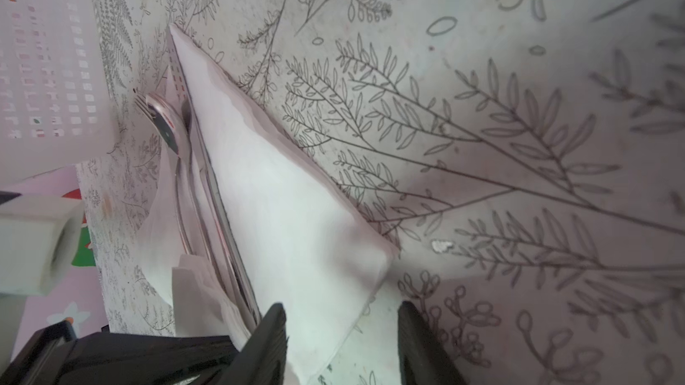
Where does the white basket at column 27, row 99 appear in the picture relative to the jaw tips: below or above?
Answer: above
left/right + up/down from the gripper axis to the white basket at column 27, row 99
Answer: 26.6 centimeters left / 2.3 centimeters up
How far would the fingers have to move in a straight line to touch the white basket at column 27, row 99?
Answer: 32.0 centimeters
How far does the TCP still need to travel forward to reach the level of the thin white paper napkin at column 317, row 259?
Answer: 2.6 centimeters
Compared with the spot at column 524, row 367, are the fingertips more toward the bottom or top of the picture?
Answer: top
